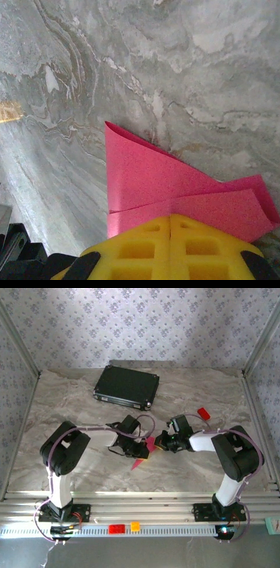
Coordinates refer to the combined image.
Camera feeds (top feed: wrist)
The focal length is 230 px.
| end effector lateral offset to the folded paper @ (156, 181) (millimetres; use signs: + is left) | +6 |
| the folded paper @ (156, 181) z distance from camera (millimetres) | 93 |
